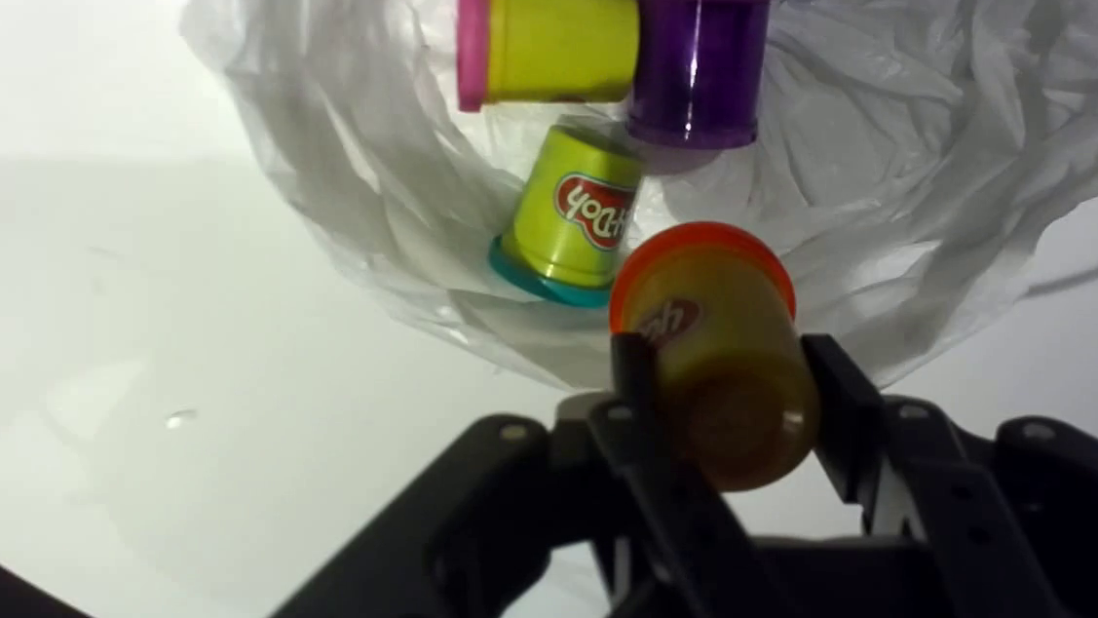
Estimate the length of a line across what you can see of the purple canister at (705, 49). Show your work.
Physical size ≈ 3.8 cm
Edges: (640, 44), (763, 54)
Size in pixels = √((763 - 640)² + (54 - 44)²) = 123 px
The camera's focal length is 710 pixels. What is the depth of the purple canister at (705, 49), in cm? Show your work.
Distance = focal length × physical size / size in pixels = 710 × 3.8 / 123 = 21.9 cm
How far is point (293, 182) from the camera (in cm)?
19.4
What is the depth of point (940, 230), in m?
0.27
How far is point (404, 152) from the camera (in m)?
0.24
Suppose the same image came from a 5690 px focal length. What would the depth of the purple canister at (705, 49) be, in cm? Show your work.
Distance = focal length × physical size / size in pixels = 5690 × 3.8 / 123 = 175.8 cm
